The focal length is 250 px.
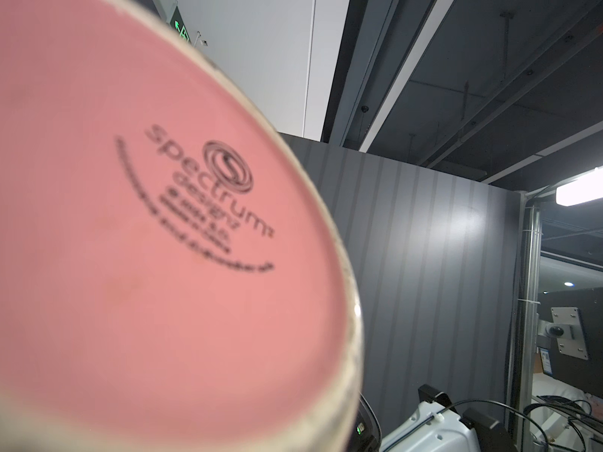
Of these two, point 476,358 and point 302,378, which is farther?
point 476,358

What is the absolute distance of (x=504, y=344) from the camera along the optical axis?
722 millimetres

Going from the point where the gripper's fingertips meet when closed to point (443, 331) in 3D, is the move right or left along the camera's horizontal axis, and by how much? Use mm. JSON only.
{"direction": "right", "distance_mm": 392}

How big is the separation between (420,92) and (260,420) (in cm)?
346.0

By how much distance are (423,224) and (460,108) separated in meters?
2.93

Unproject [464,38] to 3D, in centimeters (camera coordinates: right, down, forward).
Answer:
(141.5, -153.1, 230.2)

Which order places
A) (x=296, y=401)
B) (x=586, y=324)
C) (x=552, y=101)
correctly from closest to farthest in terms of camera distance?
1. (x=296, y=401)
2. (x=586, y=324)
3. (x=552, y=101)

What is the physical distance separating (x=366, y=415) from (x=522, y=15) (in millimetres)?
2944

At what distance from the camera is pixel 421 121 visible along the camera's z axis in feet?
10.81

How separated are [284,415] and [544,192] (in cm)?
96.0

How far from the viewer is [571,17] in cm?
190.8

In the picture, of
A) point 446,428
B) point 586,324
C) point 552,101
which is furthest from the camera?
point 552,101

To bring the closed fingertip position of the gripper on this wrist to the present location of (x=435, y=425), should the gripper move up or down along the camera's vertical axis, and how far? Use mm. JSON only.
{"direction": "down", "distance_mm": 164}

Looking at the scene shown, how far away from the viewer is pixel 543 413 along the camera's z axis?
0.71m

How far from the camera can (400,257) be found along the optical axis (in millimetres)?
749

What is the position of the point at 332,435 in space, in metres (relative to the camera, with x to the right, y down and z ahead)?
(0.009, 0.057, 0.074)

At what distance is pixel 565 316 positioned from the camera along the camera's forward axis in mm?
708

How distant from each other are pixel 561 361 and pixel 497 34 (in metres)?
2.52

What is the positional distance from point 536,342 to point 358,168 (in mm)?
659

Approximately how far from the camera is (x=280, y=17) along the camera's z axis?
1.69m

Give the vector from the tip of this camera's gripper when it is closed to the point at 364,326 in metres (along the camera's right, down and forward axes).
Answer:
(0.177, 0.207, 0.613)

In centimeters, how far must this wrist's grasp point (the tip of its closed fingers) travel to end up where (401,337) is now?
71.2

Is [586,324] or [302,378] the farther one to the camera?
[586,324]

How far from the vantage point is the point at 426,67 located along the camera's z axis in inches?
104.24

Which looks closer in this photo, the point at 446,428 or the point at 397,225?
the point at 446,428

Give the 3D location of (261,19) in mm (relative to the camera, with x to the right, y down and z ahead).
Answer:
(-276, -1319, 1718)

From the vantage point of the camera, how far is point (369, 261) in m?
0.74
